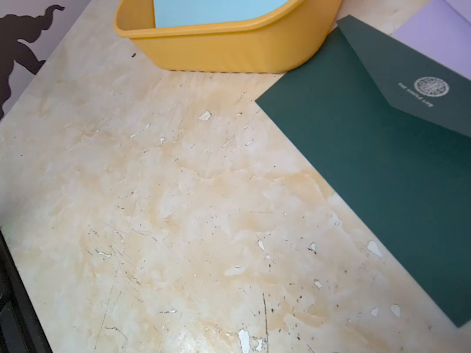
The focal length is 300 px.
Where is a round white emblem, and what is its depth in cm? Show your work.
Pixel: (432, 87)
Endpoints: (414, 87), (448, 87)
Size in pixels = 448 − 414 = 34 px
Real size ≈ 2.2 cm
Distance = focal length × real size / size in pixels = 300 × 2.2 / 34 = 19.4 cm
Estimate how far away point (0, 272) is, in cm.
35.5
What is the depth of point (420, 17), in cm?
23.6
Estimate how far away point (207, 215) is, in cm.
25.8
